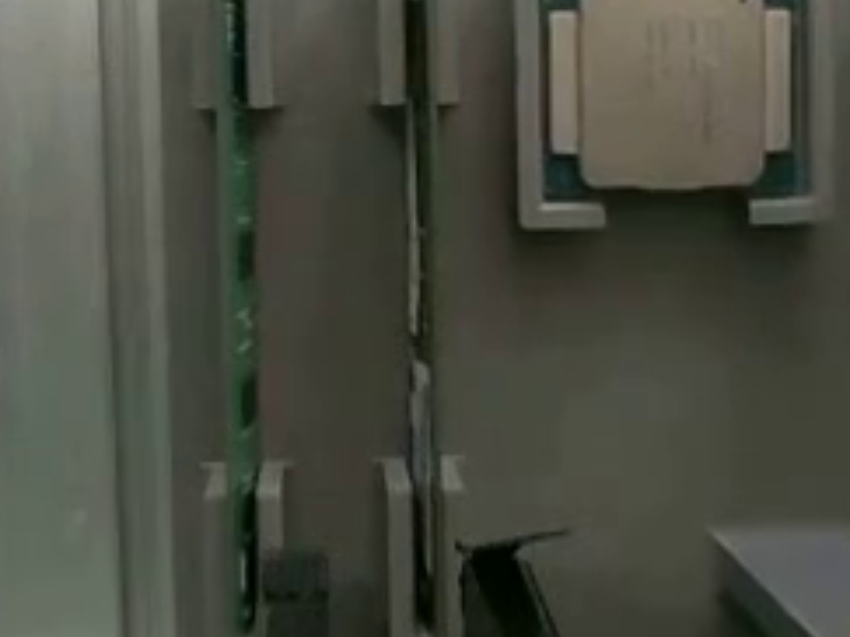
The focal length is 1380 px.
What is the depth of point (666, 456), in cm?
29.4
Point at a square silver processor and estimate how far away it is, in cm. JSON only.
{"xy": [669, 43], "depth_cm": 27.7}
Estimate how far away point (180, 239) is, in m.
0.292
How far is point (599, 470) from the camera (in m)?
0.293
